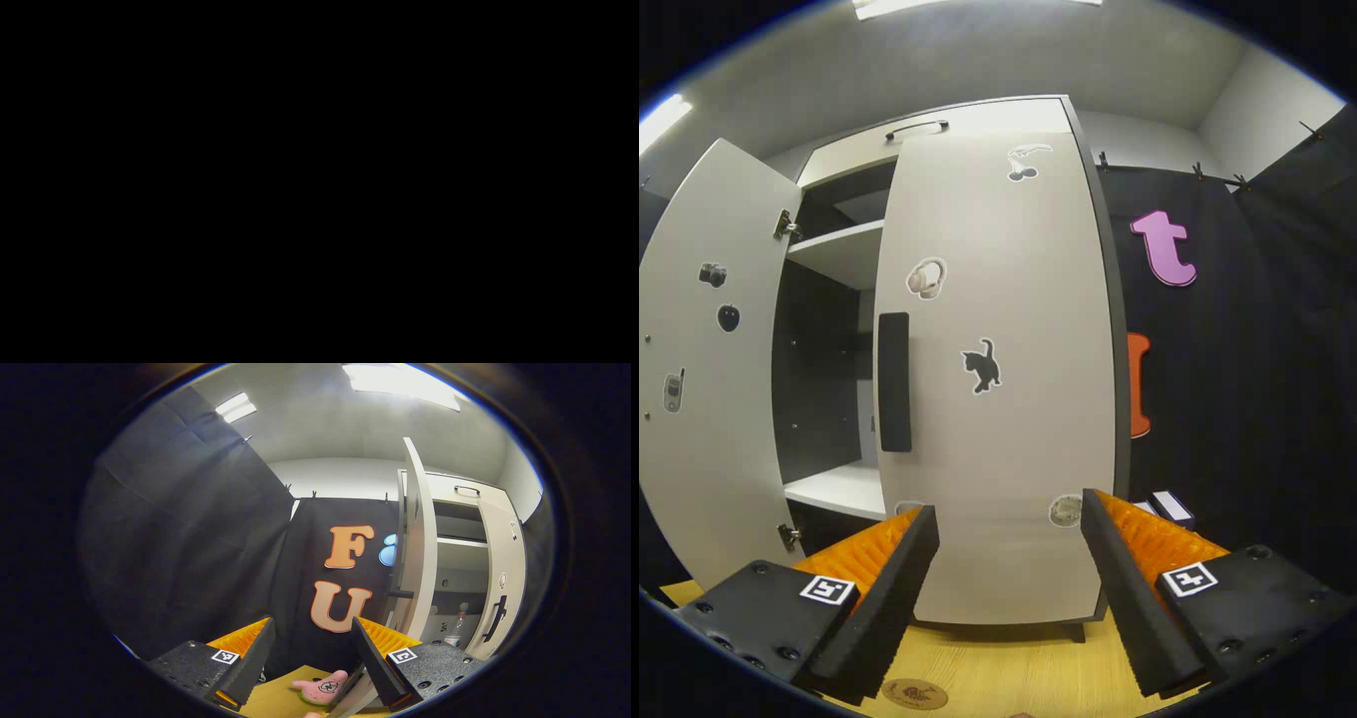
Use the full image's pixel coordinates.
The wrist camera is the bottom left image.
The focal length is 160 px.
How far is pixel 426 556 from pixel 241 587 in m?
0.731

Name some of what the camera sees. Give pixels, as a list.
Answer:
- red label (452, 641)
- small pink star-shaped plush toy (320, 687)

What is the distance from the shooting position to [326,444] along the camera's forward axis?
1646mm

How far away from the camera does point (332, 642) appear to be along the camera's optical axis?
0.733 metres

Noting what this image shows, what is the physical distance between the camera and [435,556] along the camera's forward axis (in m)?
0.126

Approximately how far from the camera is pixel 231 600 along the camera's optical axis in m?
0.594

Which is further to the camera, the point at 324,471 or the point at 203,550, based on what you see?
the point at 324,471

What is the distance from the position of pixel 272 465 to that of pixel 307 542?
1.782 metres

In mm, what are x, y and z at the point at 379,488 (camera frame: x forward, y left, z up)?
(1325, -623, 581)

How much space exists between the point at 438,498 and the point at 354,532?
59.3 cm

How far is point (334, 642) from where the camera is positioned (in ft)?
2.391

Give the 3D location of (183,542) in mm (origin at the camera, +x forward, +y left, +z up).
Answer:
(405, 449, 3)

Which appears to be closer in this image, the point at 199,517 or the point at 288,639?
the point at 199,517

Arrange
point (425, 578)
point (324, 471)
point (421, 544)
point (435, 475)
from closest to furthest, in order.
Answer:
point (425, 578) < point (421, 544) < point (435, 475) < point (324, 471)

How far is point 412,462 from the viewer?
0.672ft

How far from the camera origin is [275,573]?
91.0 cm

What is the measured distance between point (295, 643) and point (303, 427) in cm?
235.0

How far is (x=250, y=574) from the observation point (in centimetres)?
71.9
